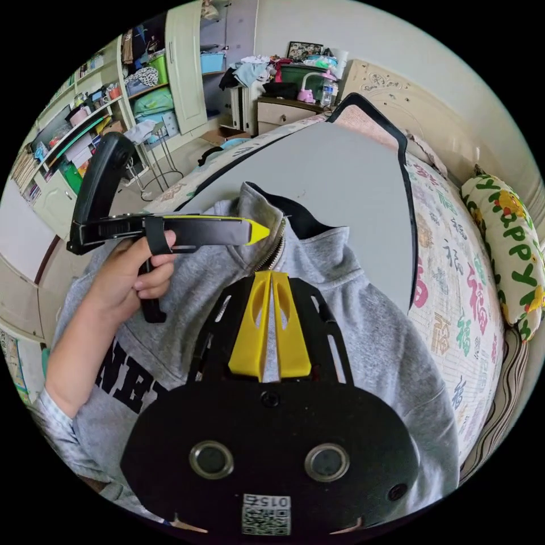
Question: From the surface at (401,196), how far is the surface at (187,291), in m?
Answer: My estimate is 0.679 meters.

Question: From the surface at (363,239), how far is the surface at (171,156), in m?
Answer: My estimate is 2.275 meters.

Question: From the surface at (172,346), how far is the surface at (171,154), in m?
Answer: My estimate is 2.352 meters.

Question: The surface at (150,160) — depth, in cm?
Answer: It's about 129.5 centimeters away.

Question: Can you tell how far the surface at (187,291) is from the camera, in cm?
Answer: Estimated at 22.3 centimeters.

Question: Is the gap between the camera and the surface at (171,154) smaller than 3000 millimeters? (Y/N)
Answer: Y.

